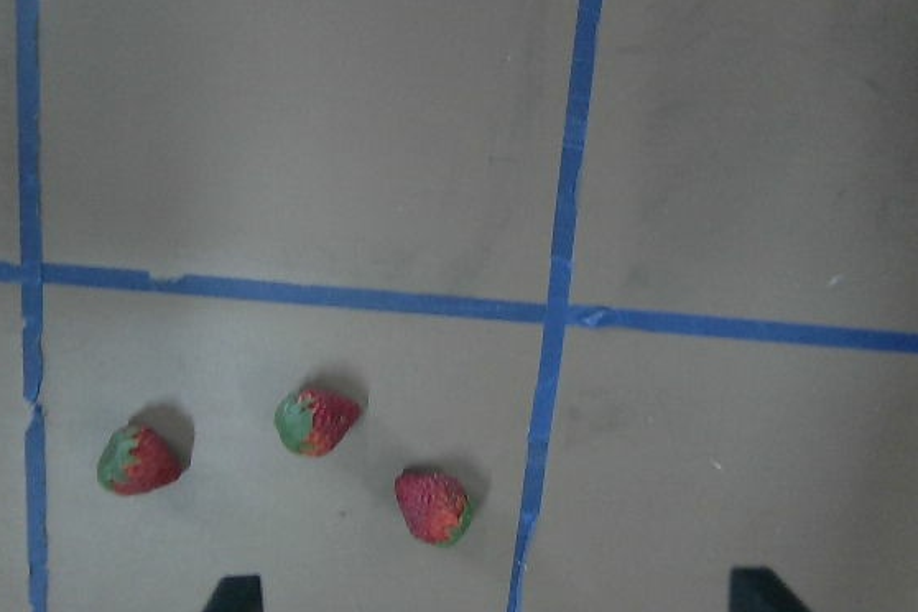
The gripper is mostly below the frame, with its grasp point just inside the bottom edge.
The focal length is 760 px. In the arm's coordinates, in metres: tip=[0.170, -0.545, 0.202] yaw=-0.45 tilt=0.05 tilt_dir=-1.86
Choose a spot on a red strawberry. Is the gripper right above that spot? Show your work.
Red strawberry: pixel (311, 418)
Going straight down, the gripper lands at: (459, 369)
Error right in the image ≈ -0.066 m
Error up in the image ≈ -0.014 m
Image right, in the arm's axes = (cos(yaw), sin(yaw)) = (cos(-0.45), sin(-0.45)) = (0.900, -0.435)
Image up, in the arm's axes = (-sin(yaw), cos(yaw)) = (0.435, 0.900)
Move = error right · image right + error up · image up = -0.066 · (0.900, -0.435) + (-0.014) · (0.435, 0.900) = (-0.065, 0.016) m
New position = tip + move = (0.170, -0.545) + (-0.065, 0.016) = (0.105, -0.529) m
Length of the move = √((-0.065)² + 0.016²) = 0.067 m
Lined up (within 0.02 m)? 0.067 ≥ 0.02, so no
